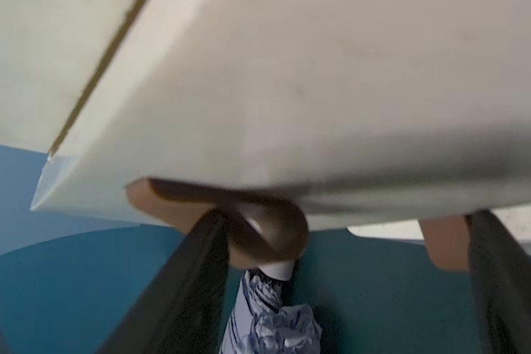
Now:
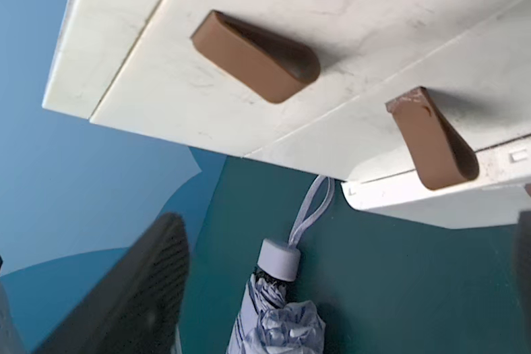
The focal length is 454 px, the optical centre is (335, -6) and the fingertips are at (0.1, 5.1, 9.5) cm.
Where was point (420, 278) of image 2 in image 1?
[422, 286]
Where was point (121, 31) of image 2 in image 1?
[55, 98]
